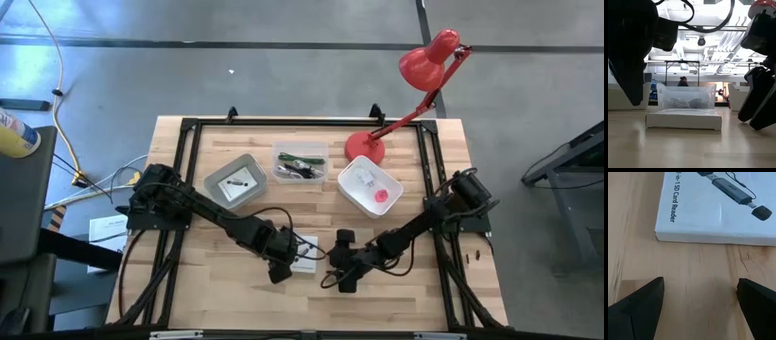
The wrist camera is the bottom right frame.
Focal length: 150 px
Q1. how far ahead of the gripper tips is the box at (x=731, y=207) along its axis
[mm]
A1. ~29 mm.

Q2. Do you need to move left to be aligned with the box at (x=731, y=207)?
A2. No.

